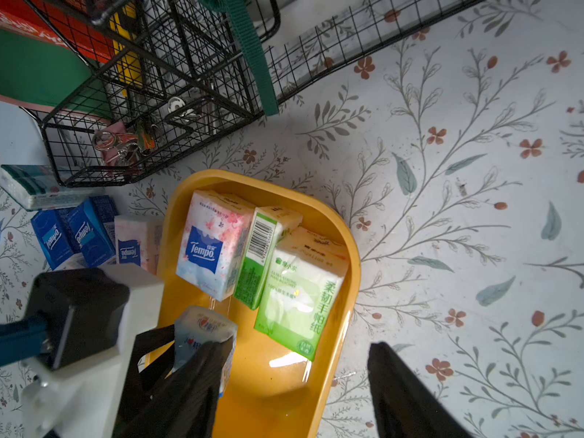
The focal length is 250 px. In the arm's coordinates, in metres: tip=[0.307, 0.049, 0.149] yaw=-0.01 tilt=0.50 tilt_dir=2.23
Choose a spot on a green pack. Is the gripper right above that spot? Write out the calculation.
Green pack: pixel (275, 221)
Spot straight below the gripper: (335, 283)
Gap right in the picture ≈ -0.049 m
Gap up in the picture ≈ 0.038 m
Picture right, in the arm's axes = (cos(yaw), sin(yaw)) = (cos(-0.01), sin(-0.01)) = (1.000, -0.010)
Picture up, in the arm's axes = (-sin(yaw), cos(yaw)) = (0.010, 1.000)
Move = gap right × picture right + gap up × picture up = -0.049 × (1.000, -0.010) + 0.038 × (0.010, 1.000) = (-0.049, 0.038) m
Target = tip + move = (0.307, 0.049) + (-0.049, 0.038) = (0.258, 0.087) m
Length of the move = √((-0.049)² + 0.038²) = 0.062 m
Lined up (within 0.02 m)? 0.062 ≥ 0.02, so no
